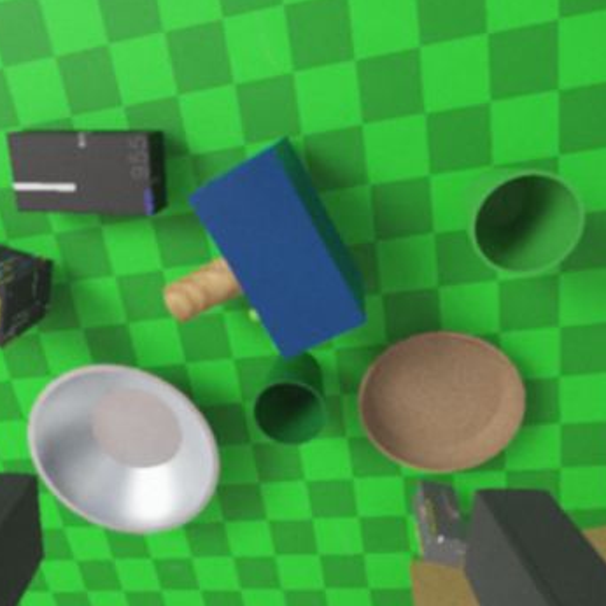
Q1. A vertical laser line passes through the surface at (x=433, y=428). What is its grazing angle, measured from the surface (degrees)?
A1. around 90°

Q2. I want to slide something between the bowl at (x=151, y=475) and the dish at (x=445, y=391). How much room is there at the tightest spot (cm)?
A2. around 10.1 cm

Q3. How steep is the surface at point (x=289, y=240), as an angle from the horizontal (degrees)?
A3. around 0°

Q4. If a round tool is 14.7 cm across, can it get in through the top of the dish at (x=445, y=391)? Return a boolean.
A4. false

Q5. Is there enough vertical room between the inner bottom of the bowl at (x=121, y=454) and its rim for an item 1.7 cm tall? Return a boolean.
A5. true

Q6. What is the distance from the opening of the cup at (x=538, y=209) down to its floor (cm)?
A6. around 6.4 cm

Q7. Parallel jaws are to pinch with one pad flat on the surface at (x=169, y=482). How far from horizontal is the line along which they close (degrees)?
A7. around 50°

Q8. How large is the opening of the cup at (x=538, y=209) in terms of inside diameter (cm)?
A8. around 4.8 cm

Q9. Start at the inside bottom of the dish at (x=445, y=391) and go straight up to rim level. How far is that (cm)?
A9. around 1.5 cm

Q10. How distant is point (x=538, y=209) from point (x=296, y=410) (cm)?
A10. around 19.7 cm

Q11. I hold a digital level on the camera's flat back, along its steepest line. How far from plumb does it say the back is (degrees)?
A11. around 69°

